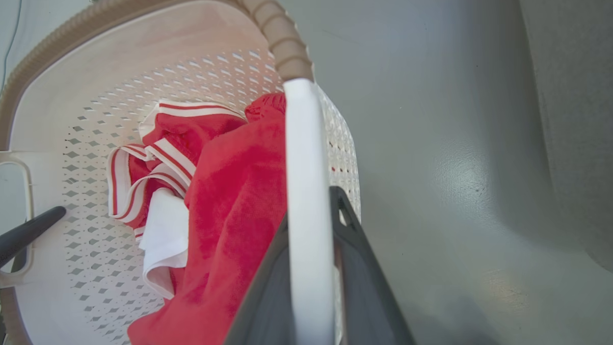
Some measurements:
What is the distance between the camera and the spot at (49, 292)? Tell me briefly. -> I'd estimate 20.5 centimeters.
the depth at the spot at (231, 96)? Tell me briefly. -> Depth: 20.3 centimeters.
I'd like the distance from the camera to the spot at (60, 286). Tell me briefly. -> Roughly 21.2 centimeters.
